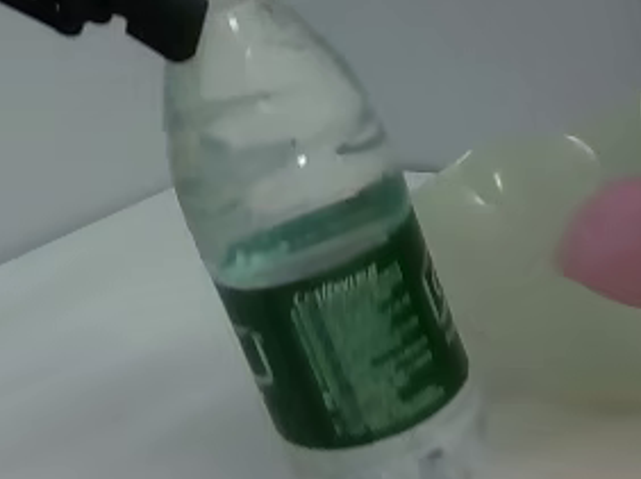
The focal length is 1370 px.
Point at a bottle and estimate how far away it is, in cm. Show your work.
Pixel: (287, 178)
Edge pixels: (201, 256), (399, 170)
Size in the image = √((399 − 201)² + (256 − 170)²) = 216 px
Actual size ≈ 6.1 cm
Depth = focal length × actual size ÷ size in the image = 1370 × 6.1 ÷ 216 = 38.7 cm
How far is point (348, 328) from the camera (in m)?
0.38
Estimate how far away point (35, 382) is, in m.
0.67
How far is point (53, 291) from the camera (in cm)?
80.6
